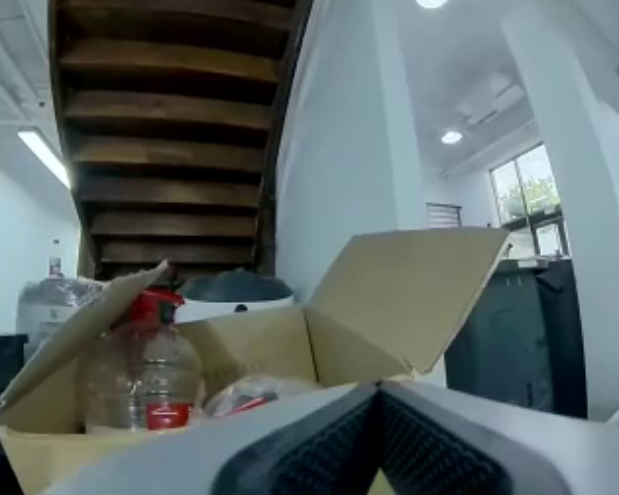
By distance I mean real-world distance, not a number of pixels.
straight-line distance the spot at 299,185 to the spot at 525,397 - 149.0cm.
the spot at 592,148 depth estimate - 79.5cm.
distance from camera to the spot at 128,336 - 60.8cm.
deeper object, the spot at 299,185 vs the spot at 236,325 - The spot at 299,185.
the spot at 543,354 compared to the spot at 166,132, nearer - The spot at 543,354.
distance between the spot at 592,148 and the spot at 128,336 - 159.7cm.
